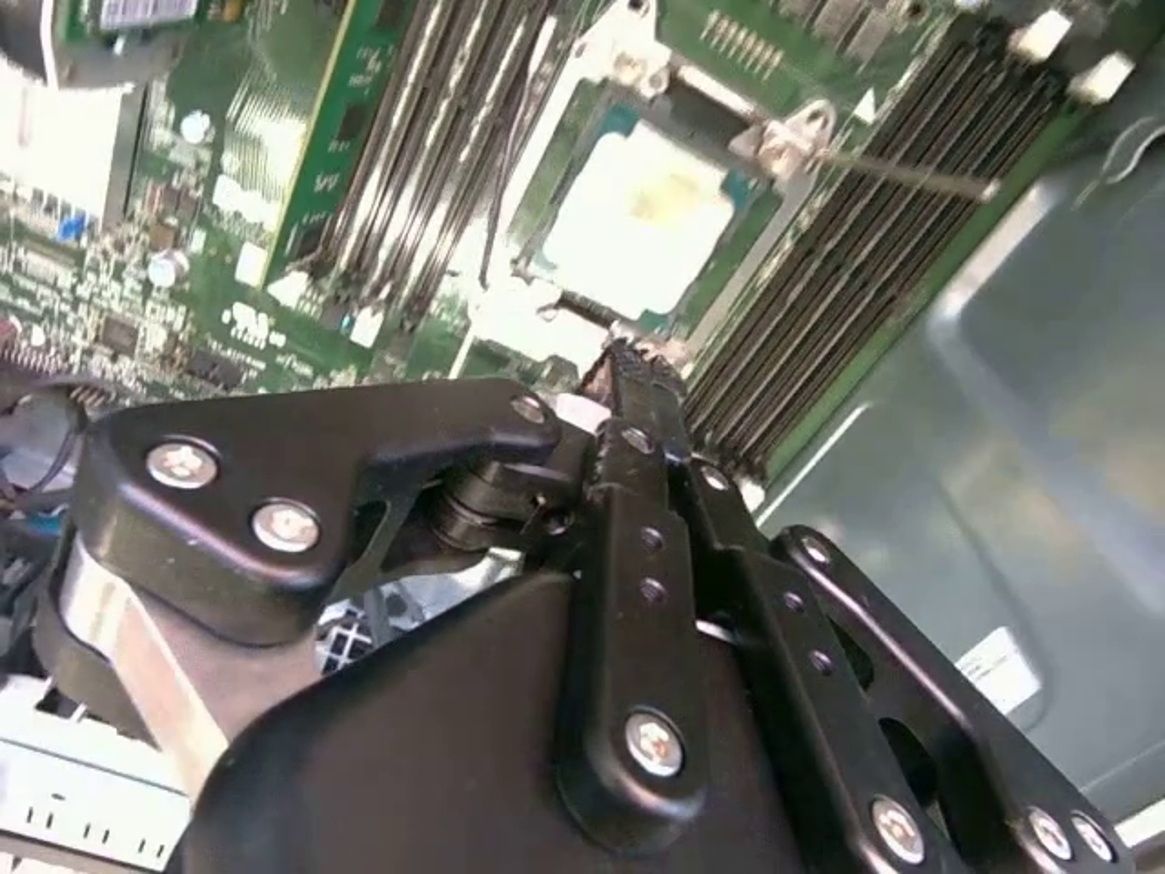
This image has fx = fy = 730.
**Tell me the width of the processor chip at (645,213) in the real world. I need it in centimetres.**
4.3 centimeters

